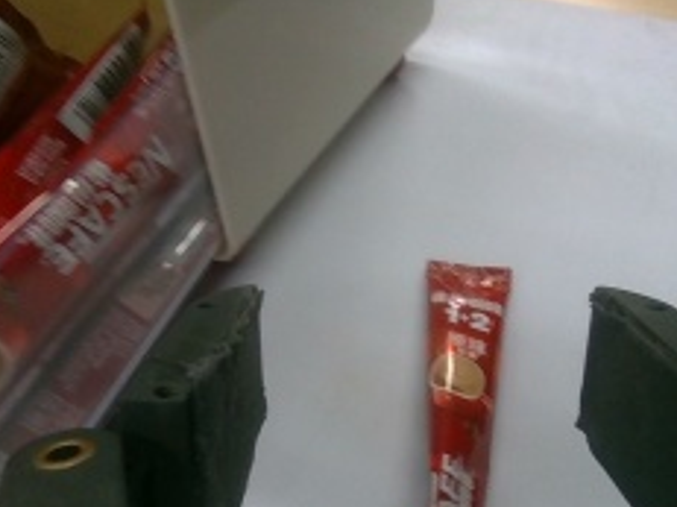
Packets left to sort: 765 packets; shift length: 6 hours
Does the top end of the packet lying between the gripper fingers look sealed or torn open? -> Sealed
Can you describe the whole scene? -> A slim red packet lies on a pale surface between two dark gripper fingers. To the left, more red packets sit behind clear plastic, next to a cream-coloured panel.
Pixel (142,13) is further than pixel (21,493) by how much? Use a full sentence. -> In this image, pixel (142,13) is behind pixel (21,493) by roughly 0.110 m.
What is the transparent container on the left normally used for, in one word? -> Storage
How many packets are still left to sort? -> 765 packets
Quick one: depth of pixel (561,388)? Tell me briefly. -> The depth of pixel (561,388) is 0.176 m.
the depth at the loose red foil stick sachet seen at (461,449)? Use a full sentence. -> Measured from the camera, the loose red foil stick sachet seen at (461,449) is 0.148 m away.
